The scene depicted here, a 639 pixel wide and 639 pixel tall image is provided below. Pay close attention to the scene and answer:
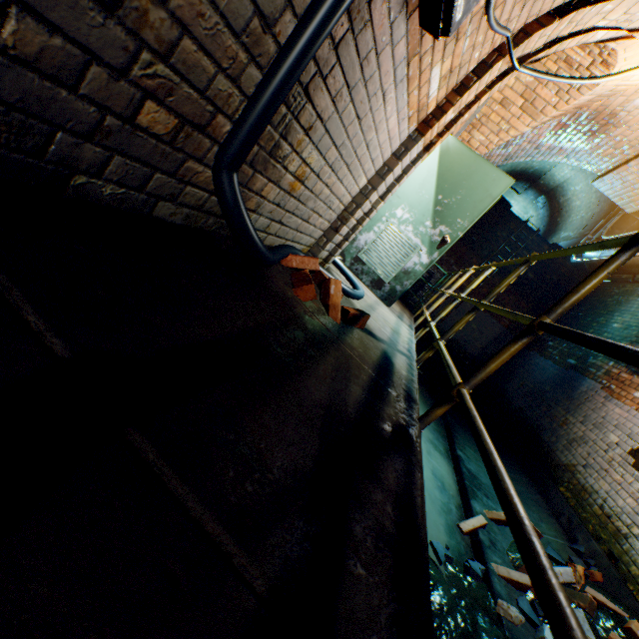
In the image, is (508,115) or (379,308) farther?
(508,115)

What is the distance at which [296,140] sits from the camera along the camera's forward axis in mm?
1521

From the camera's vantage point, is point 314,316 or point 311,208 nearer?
point 314,316

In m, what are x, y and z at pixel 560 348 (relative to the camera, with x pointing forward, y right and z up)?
(7.76, 5.86, -0.72)

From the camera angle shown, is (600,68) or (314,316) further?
(600,68)

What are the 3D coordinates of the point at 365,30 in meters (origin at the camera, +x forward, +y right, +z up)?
(1.30, 0.19, 1.18)

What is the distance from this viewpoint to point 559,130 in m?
4.57

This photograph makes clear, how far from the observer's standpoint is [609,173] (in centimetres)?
509

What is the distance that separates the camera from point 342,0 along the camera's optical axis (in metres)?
0.98

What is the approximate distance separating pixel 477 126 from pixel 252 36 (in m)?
4.47

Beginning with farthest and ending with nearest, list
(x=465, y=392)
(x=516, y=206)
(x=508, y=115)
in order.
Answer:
(x=516, y=206)
(x=508, y=115)
(x=465, y=392)

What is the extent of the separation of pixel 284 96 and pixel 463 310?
1066 centimetres

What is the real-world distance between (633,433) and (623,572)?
1.95 meters

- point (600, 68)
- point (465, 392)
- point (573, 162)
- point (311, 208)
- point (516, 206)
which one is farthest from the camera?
point (516, 206)

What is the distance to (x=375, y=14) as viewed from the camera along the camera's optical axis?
1274mm

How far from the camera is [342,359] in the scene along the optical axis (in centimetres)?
152

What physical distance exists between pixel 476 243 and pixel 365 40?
33.4ft

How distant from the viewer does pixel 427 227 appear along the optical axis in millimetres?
4180

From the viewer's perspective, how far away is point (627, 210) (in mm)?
5473

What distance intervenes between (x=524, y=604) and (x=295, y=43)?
4.07 metres

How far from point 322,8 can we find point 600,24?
9.78ft

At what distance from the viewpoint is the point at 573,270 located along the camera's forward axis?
9.55 m

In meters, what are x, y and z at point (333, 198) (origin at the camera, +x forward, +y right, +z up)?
(2.44, 0.11, 0.92)
